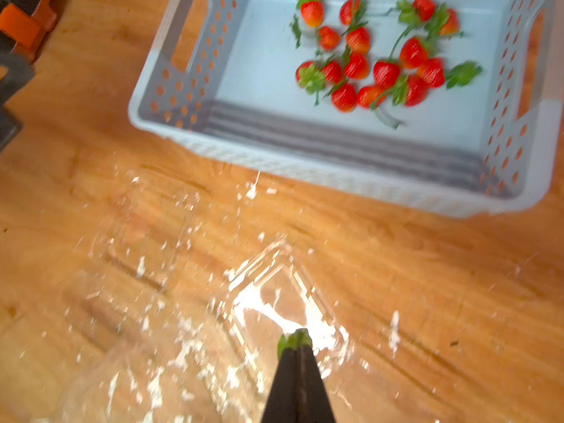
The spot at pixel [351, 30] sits 27.3 centimeters from the camera.
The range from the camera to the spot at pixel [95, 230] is 33.5 centimeters.
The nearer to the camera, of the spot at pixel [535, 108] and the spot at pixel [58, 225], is the spot at pixel [535, 108].
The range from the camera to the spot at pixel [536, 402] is 18.7 centimeters.
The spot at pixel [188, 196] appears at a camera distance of 30.7 centimeters.
